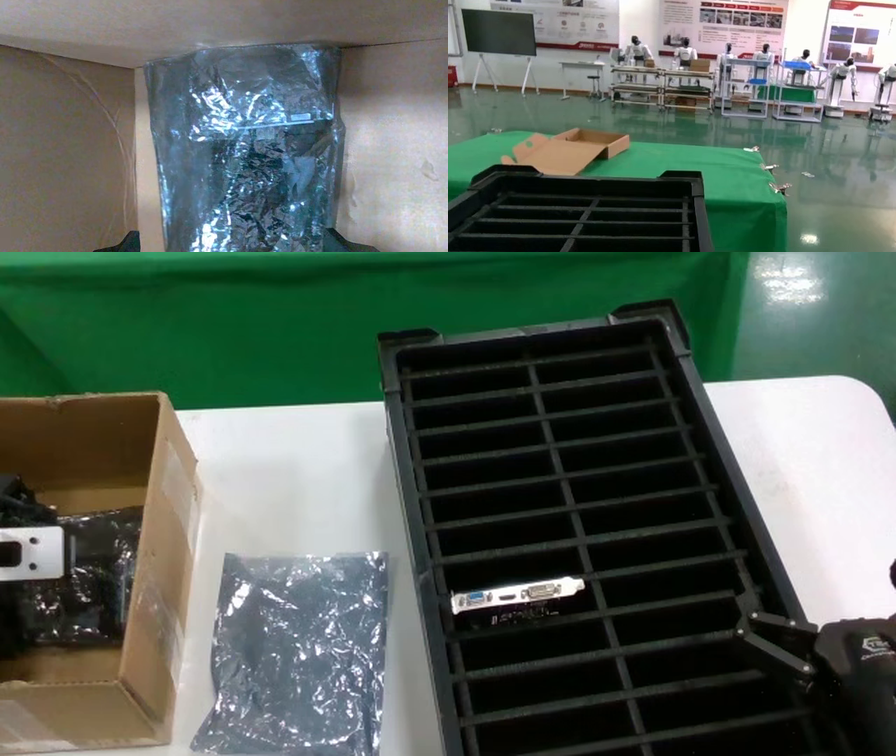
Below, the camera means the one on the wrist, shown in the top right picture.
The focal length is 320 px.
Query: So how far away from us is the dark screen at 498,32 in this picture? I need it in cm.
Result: 673.6 cm
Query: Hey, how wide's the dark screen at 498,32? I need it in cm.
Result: 83.1 cm
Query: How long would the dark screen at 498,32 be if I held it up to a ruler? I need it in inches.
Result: 56.1 in
